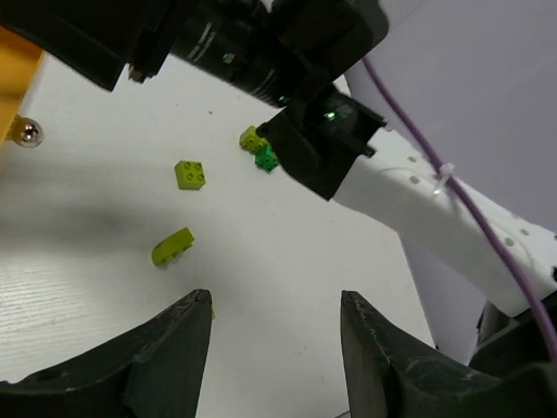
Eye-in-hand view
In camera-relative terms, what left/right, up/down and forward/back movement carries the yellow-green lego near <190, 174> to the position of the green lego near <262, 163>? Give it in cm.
Right by 8.8 cm, up by 3.6 cm and forward by 10.7 cm

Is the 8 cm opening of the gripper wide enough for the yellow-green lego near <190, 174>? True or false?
True

